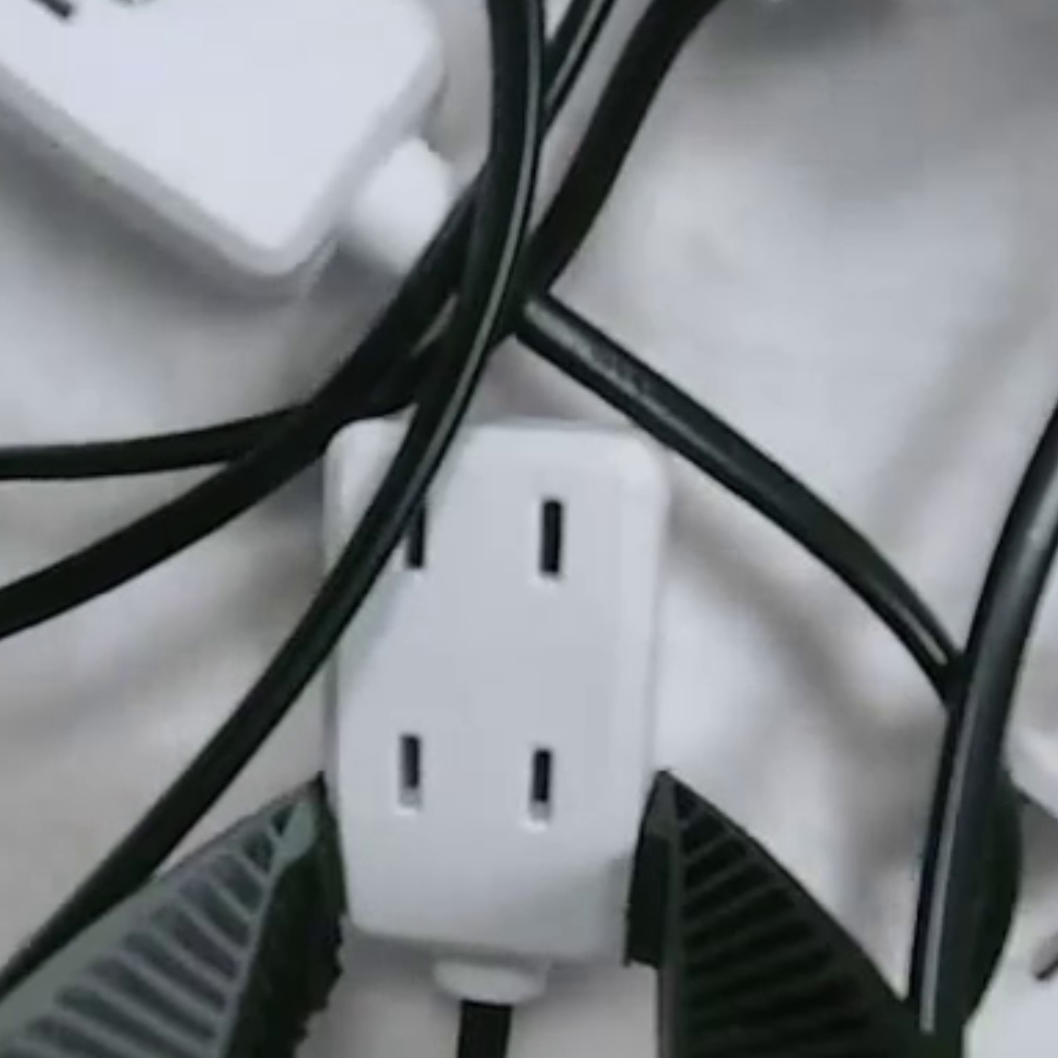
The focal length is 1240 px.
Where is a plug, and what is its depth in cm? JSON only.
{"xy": [493, 678], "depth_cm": 11.5}
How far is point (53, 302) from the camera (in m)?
0.133
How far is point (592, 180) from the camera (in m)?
0.116
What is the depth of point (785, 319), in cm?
12.2
